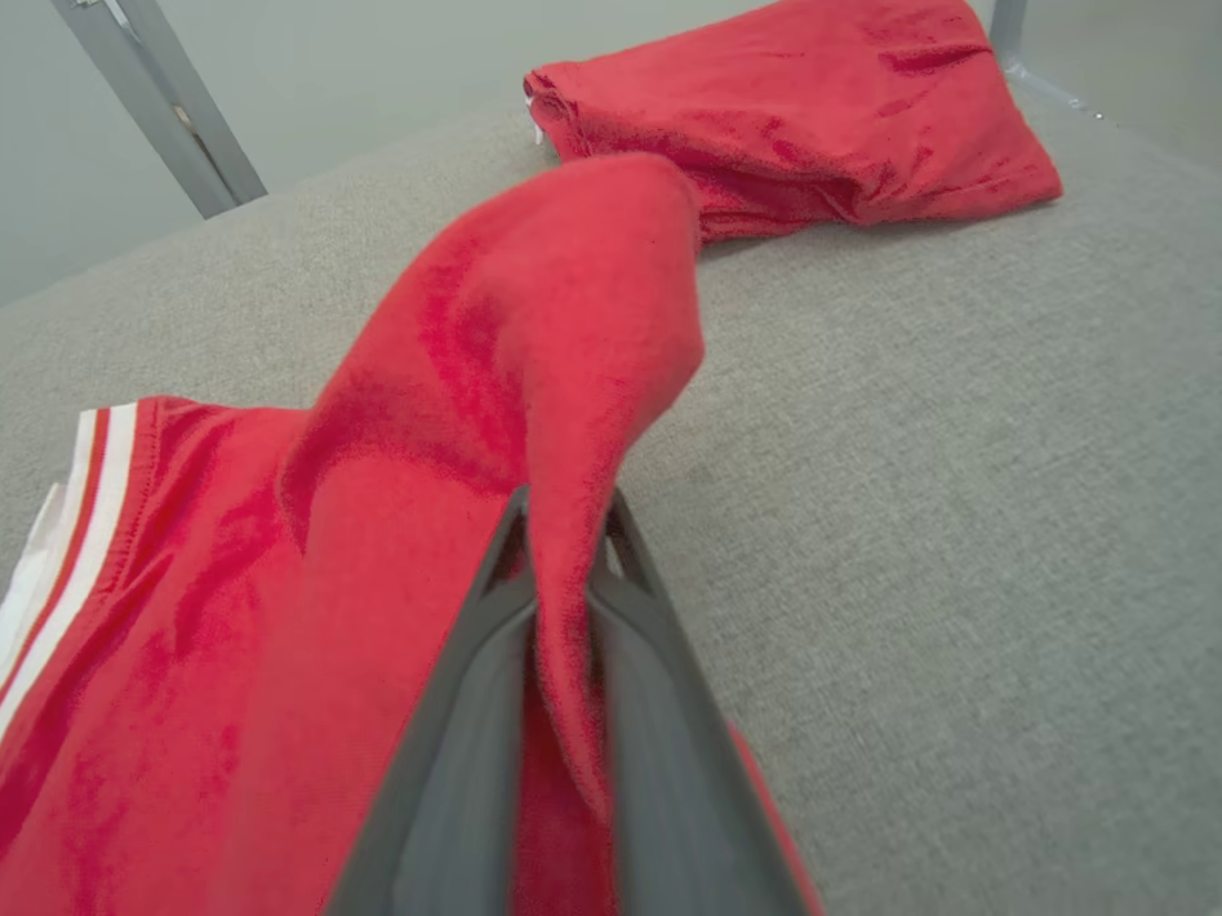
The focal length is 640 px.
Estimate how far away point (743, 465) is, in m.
0.18
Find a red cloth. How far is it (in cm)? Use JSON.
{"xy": [826, 107], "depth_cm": 21.9}
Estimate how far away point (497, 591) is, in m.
0.08
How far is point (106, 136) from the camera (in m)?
0.62
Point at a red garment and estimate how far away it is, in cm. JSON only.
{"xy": [85, 785], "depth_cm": 13.7}
